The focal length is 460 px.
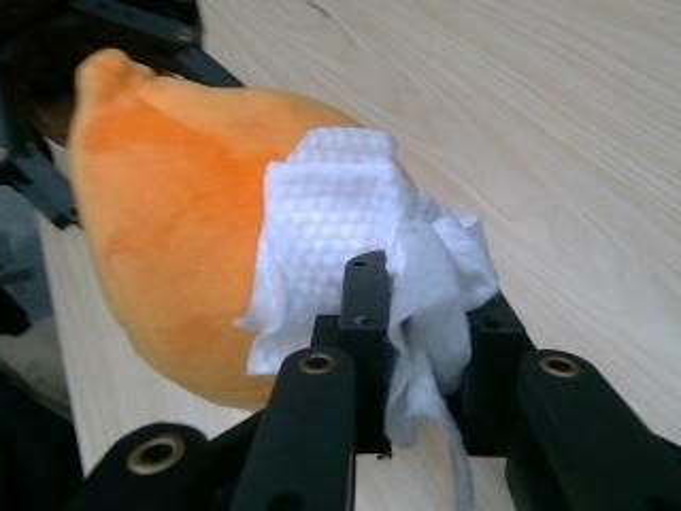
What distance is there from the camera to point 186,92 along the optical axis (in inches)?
5.02

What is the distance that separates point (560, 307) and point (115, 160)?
0.179 m

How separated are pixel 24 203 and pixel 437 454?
5.707ft

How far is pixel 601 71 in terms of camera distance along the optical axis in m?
0.278

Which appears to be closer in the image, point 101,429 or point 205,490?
point 205,490

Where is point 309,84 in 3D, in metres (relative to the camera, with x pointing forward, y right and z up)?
(0.337, -0.022, 0.125)

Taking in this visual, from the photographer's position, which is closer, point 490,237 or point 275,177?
point 275,177

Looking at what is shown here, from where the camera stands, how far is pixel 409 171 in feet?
0.871

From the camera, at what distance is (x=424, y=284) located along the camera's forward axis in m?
0.081

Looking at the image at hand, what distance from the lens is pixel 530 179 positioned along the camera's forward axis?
0.242m

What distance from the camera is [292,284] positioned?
97 mm

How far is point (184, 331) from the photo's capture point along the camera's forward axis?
12.4 centimetres

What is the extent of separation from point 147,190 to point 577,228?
7.53 inches

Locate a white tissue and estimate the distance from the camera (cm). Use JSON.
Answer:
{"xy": [341, 228], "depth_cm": 9.9}

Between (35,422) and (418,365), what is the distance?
0.276m

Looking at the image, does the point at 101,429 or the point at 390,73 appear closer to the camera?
the point at 101,429

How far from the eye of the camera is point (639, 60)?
0.276m

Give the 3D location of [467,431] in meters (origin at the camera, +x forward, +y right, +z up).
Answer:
(0.078, 0.022, -0.030)
